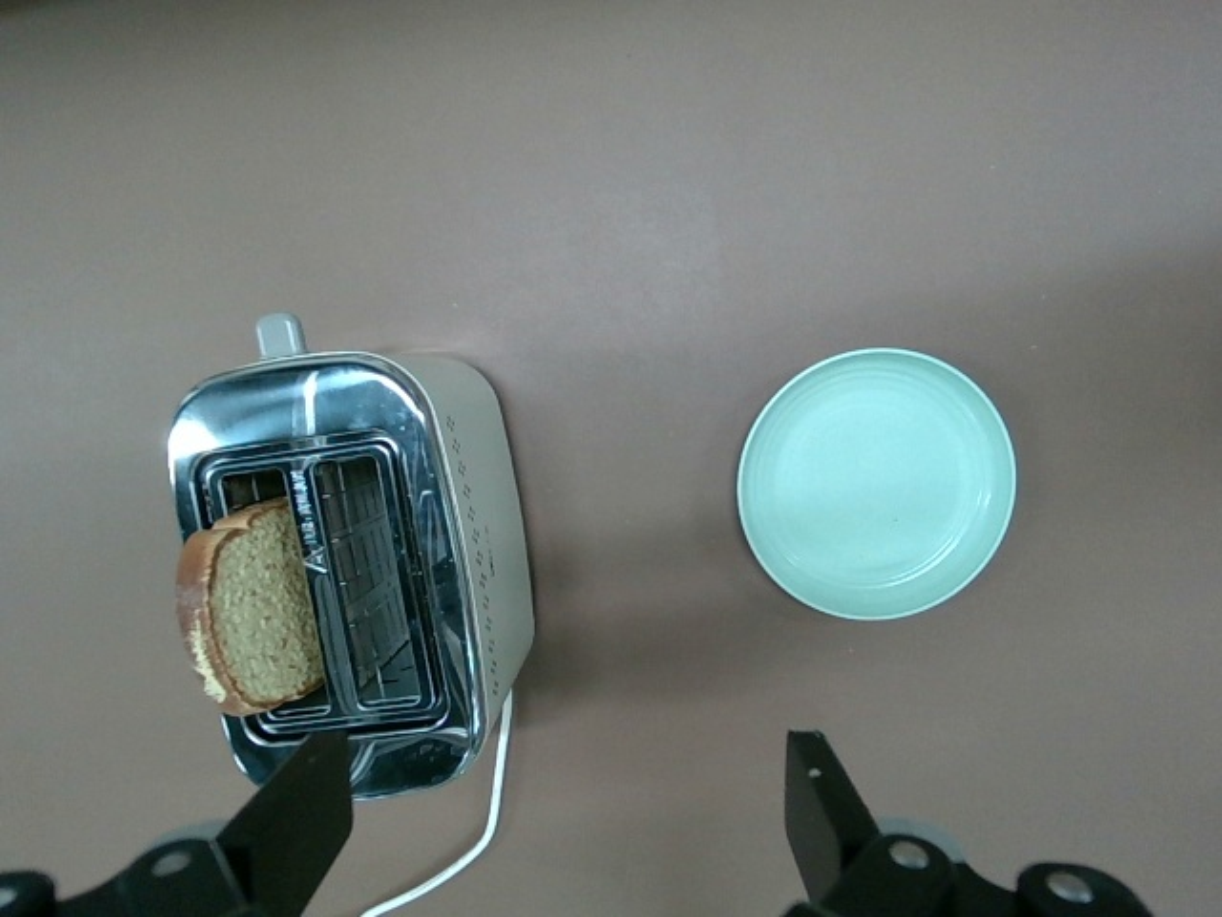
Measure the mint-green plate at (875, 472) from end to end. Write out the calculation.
Actual size ≈ 19.9 cm
Opposite edges: (737, 485), (1014, 485)
Apparent size = 1014 - 737 = 277 px
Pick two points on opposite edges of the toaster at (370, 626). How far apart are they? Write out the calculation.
Actual size ≈ 24.5 cm
Opposite edges: (318, 354), (402, 791)
Apparent size = √((402 - 318)² + (791 - 354)²) = 445 px
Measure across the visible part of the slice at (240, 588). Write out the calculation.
Actual size ≈ 10.1 cm
Opposite edges: (225, 518), (266, 709)
Apparent size = √((266 - 225)² + (709 - 518)²) = 195 px
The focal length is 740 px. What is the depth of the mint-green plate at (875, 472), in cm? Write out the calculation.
Distance from the camera = focal length · actual size / apparent size = 740 · 19.9 / 277 = 53.2 cm
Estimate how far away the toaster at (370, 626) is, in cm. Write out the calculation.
Distance from the camera = focal length · actual size / apparent size = 740 · 24.5 / 445 = 40.7 cm
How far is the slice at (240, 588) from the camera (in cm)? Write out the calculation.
Distance from the camera = focal length · actual size / apparent size = 740 · 10.1 / 195 = 38.3 cm
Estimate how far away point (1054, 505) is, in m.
0.550
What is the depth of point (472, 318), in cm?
55.5
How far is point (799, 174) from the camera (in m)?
0.529
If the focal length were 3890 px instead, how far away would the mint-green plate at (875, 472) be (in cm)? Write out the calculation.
Distance from the camera = focal length · actual size / apparent size = 3890 · 19.9 / 277 = 279.5 cm
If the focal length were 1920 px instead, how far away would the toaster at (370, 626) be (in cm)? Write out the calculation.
Distance from the camera = focal length · actual size / apparent size = 1920 · 24.5 / 445 = 105.7 cm
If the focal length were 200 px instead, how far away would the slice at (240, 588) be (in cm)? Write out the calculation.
Distance from the camera = focal length · actual size / apparent size = 200 · 10.1 / 195 = 10.4 cm
